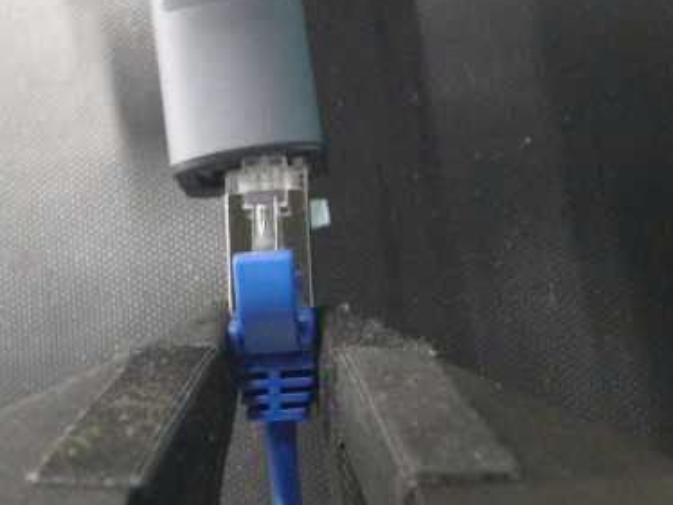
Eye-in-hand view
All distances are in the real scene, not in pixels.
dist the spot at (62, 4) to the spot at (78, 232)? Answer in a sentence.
Between the spot at (62, 4) and the spot at (78, 232), the distance is 48 mm.
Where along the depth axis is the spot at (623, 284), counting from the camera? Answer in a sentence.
The camera sees the spot at (623, 284) at a depth of 207 mm.
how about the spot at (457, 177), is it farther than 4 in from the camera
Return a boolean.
True
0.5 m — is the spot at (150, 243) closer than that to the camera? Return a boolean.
True
